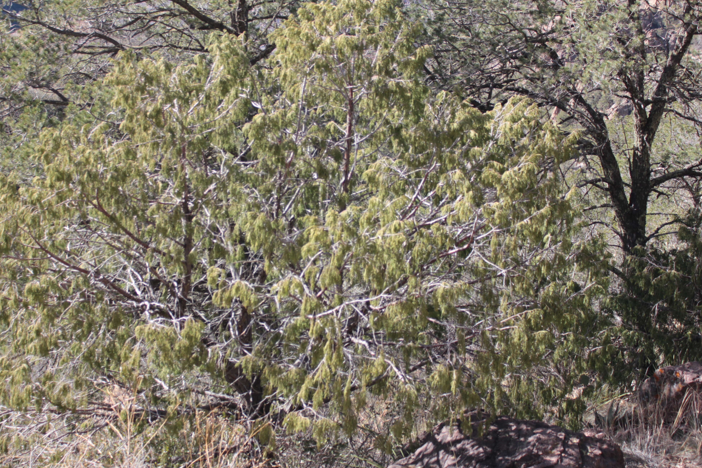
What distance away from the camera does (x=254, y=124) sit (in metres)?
4.05

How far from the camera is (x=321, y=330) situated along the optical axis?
3.71 m

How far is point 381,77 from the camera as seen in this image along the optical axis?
175 inches

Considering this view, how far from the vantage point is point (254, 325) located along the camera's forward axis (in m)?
4.98

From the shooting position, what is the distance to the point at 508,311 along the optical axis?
4.18 metres

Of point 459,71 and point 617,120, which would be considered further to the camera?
point 617,120

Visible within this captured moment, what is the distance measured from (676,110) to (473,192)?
21.1 feet

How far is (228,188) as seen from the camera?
13.6 ft

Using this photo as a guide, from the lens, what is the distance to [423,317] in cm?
373

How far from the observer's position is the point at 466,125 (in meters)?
4.61

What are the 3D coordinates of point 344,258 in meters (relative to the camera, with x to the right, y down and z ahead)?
(-0.04, 0.14, 3.45)

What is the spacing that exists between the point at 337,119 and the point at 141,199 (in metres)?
1.89

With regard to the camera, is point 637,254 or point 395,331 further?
point 637,254

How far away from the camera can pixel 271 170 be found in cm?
454

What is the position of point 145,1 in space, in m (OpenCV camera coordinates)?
(-2.87, -3.24, 8.45)

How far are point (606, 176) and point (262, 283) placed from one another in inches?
223

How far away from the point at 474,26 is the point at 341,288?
5572 millimetres

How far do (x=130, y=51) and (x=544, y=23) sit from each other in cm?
527

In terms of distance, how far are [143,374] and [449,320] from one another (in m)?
2.28

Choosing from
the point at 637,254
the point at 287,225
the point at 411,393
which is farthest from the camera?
the point at 637,254

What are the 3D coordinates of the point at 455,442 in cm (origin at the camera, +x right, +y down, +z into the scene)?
(81, 162, 481)

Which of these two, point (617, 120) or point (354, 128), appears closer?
point (354, 128)

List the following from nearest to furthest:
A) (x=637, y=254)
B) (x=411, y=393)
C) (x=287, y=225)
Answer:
(x=411, y=393), (x=287, y=225), (x=637, y=254)
